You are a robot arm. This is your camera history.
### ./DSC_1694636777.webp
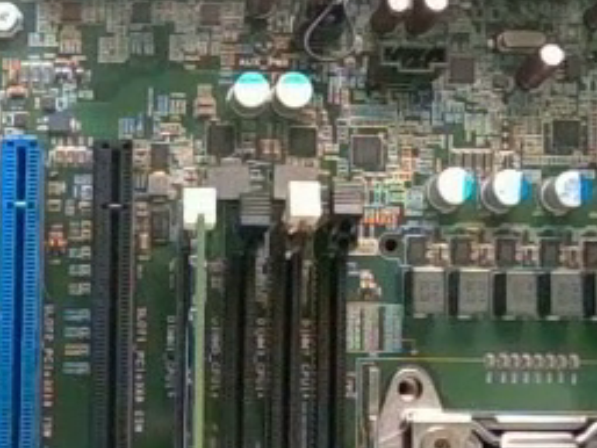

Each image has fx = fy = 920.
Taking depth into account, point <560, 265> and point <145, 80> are 11 cm apart.
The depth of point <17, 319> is 19 cm.
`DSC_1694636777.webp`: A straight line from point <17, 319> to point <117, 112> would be 5 cm long.
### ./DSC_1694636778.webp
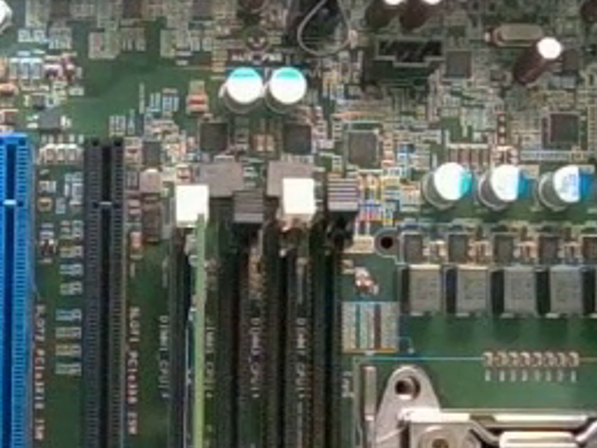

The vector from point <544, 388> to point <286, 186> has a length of 8 cm.
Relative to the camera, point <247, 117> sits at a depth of 21 cm.
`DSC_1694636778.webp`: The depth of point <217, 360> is 20 cm.
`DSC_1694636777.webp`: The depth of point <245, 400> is 20 cm.
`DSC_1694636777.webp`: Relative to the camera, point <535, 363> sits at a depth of 22 cm.
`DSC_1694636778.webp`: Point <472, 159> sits 22 cm from the camera.
